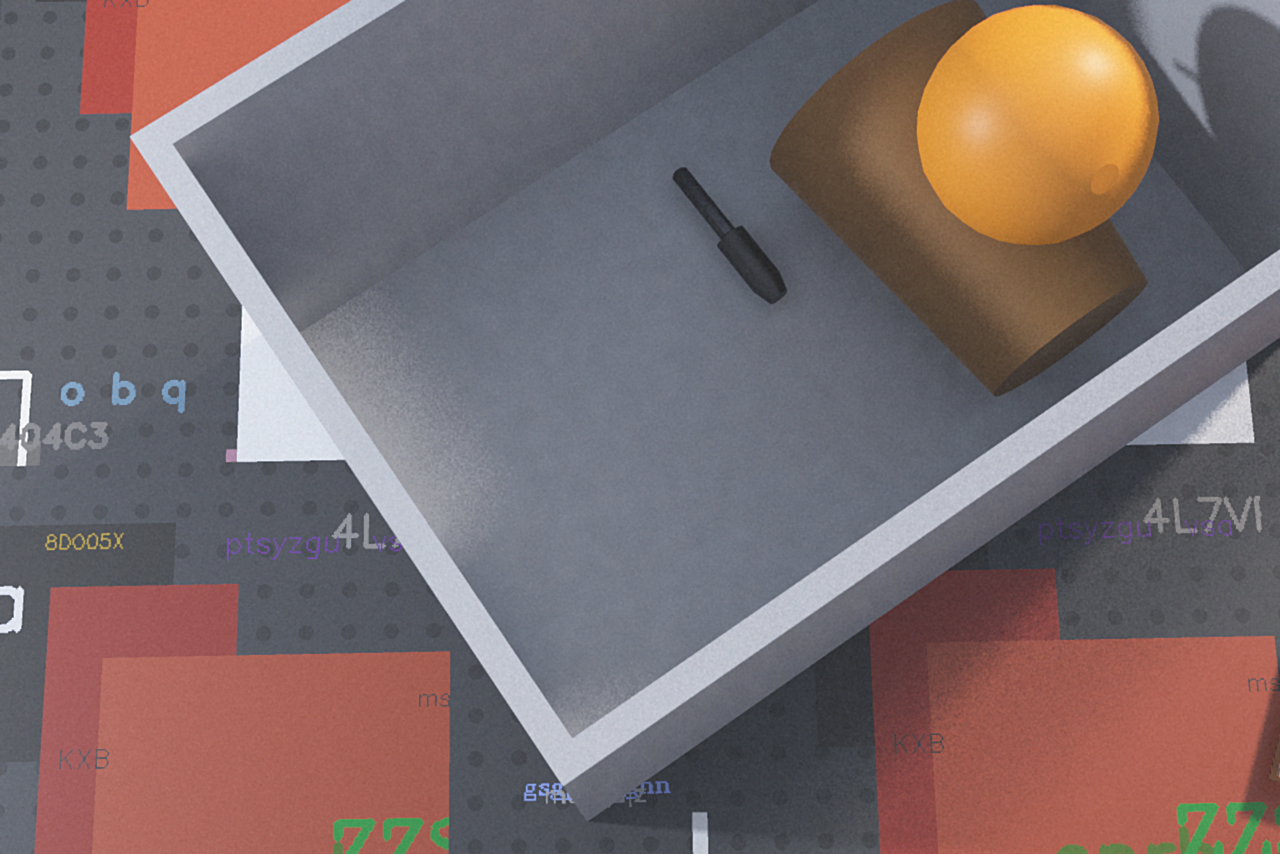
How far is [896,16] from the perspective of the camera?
675 millimetres

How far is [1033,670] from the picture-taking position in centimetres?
61.9

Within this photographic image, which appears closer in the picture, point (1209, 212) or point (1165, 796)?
point (1165, 796)

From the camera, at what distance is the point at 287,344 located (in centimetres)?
47.1

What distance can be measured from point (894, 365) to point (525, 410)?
127 mm

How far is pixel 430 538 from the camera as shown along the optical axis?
18.03 inches

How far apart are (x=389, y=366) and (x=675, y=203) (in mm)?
114

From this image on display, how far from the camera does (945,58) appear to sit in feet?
1.755

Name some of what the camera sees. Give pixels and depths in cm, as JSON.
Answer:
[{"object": "cup", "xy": [917, 237], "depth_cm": 58.4}]

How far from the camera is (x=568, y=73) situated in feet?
1.962

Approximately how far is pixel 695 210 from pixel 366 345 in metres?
0.123

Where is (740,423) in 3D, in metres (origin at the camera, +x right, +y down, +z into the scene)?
(0.034, -0.001, 0.637)

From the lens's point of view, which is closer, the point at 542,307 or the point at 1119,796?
the point at 1119,796

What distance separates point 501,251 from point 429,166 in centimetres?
6.6

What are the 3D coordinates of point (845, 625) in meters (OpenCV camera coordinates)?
(0.061, 0.059, 0.559)

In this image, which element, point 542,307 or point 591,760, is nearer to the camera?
point 591,760

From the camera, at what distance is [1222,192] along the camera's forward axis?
0.633m

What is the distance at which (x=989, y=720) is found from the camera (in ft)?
2.017
